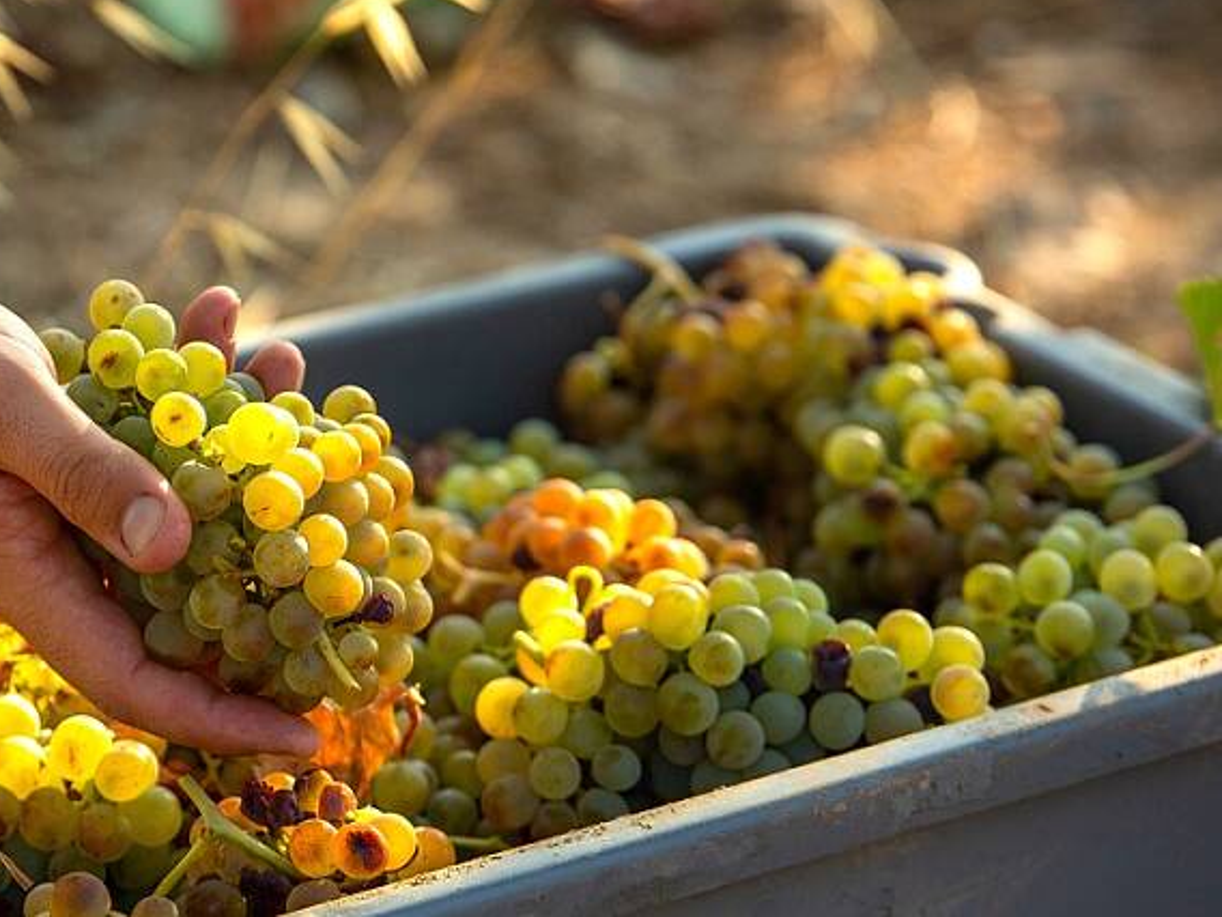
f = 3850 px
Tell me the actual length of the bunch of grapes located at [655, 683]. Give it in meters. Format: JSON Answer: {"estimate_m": 0.170}
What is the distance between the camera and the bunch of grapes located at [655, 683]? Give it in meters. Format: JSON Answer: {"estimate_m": 1.073}
